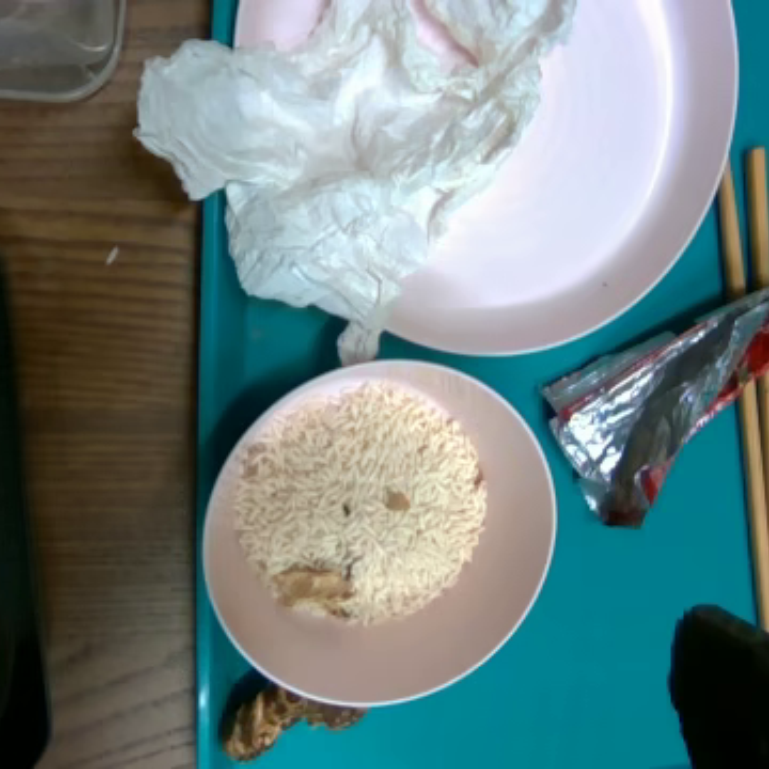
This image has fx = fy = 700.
The forward offset of the white bowl @ 357,665 from the gripper's fingertips along the tool axis is 108 millimeters.
The white-pinkish plate @ 571,236 lies to the gripper's right.
The TCP must translate sideways to align with the white bowl @ 357,665, by 6 millimeters to the right.
Aligning the claw with the white napkin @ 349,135 in the gripper's own frame takes 2 millimeters to the right and 45 millimeters up.
The remaining forward travel before the fingers are even with the white napkin is 175 millimeters.
The along-axis distance from the fingertips to the white-pinkish plate @ 571,236 works out to 196 millimeters.
